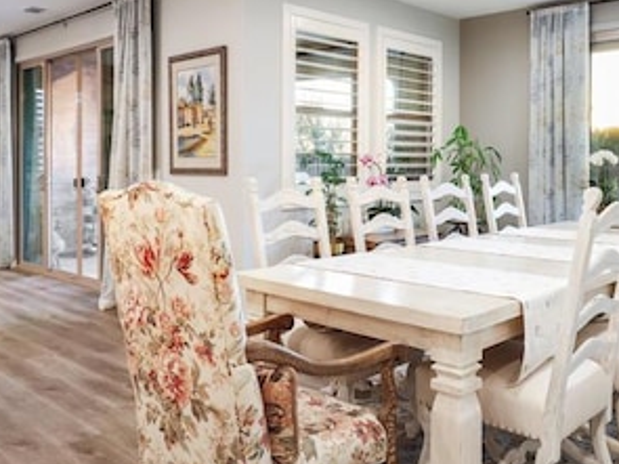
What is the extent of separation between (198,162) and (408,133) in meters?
1.98

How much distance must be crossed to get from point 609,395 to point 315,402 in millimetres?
1048

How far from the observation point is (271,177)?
461cm

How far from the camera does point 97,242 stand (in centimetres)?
629

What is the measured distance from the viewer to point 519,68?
5.74 m

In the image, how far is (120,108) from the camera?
210 inches

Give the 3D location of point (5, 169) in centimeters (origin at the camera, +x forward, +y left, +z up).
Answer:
(739, 330, 73)

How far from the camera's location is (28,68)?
7196mm

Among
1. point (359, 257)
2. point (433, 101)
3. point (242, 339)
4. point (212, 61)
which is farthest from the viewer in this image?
point (433, 101)

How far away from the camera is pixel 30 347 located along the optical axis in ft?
14.7

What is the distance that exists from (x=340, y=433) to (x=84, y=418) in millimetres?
1828

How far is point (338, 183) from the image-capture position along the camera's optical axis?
4.96 meters

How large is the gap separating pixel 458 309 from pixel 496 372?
0.40 meters

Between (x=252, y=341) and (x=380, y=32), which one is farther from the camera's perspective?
(x=380, y=32)

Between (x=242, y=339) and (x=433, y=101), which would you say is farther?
(x=433, y=101)

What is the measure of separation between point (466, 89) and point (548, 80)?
97 centimetres

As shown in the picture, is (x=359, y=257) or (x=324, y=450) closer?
(x=324, y=450)

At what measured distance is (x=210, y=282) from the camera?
4.91 feet

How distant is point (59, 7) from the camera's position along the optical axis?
5982 mm

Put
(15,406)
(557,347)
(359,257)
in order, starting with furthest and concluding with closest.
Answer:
(15,406)
(359,257)
(557,347)

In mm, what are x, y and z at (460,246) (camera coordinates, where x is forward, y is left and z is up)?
(3171, -765, -68)

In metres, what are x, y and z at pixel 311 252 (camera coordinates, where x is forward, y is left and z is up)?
(4.96, -0.03, -0.15)

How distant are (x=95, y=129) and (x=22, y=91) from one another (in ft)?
5.20
